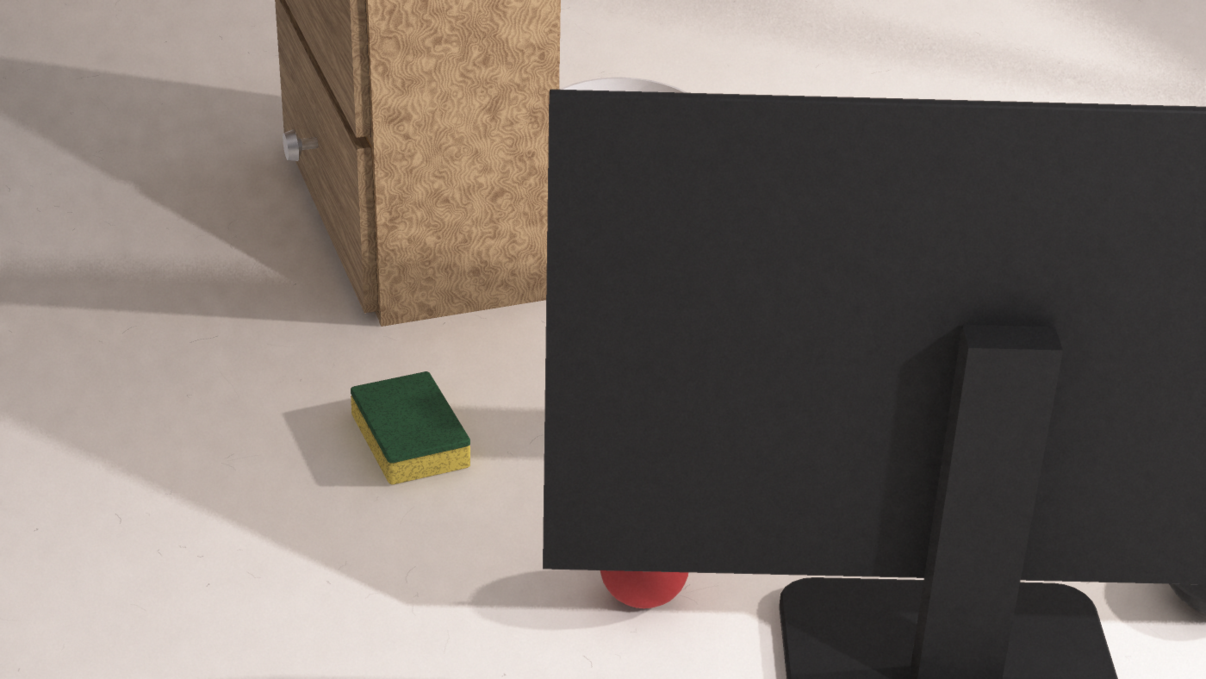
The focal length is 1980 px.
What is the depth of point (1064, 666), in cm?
131.9
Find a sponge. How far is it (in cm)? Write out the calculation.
Location: (410, 427)
Opposite edges: (365, 437), (455, 416)
Apparent size = √((455 − 365)² + (437 − 416)²) = 92 px
Physical size ≈ 7.0 cm
Distance = focal length × physical size ÷ apparent size = 1980 × 7.0 ÷ 92 = 150.7 cm
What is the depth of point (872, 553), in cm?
126.5
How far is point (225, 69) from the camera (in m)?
2.064
